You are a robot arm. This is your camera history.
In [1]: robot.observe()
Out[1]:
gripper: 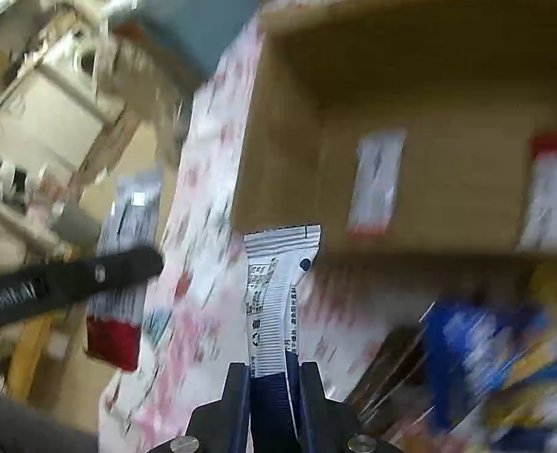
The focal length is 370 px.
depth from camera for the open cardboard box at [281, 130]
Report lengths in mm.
around 302 mm
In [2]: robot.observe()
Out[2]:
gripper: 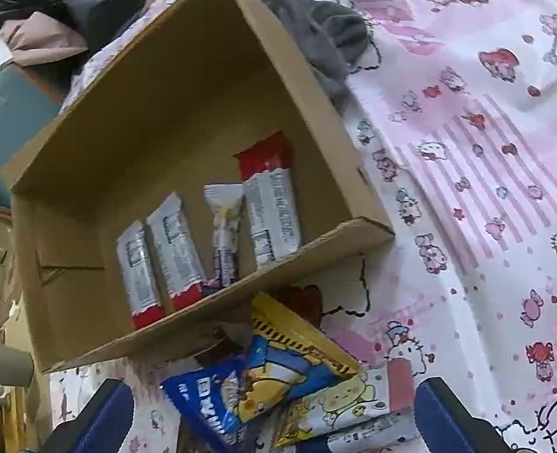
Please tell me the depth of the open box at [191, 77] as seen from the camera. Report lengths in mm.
around 277 mm
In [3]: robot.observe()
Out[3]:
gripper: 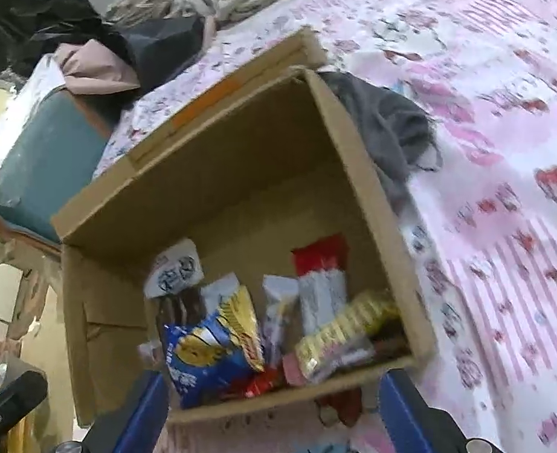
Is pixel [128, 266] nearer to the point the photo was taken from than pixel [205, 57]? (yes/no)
yes
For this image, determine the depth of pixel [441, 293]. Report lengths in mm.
around 244 mm
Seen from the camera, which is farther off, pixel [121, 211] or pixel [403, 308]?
pixel [121, 211]
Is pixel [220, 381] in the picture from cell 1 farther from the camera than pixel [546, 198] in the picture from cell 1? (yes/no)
yes
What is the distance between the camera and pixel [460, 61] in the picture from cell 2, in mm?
around 232 mm
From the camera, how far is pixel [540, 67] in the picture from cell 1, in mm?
around 239 mm
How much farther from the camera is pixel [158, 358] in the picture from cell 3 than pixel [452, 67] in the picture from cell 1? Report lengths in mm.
62 mm
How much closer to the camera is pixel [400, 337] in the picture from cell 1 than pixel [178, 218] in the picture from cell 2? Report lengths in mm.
78 mm
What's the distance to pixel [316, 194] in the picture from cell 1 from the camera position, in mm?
around 336 mm
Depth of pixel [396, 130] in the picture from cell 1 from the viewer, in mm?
around 308 mm
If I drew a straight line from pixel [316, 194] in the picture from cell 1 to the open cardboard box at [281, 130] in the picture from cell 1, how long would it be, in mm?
around 68 mm
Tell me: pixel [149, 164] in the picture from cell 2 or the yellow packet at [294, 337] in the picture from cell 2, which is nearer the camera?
the yellow packet at [294, 337] in the picture from cell 2
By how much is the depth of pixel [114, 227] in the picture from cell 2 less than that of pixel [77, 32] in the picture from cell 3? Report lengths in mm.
538 mm
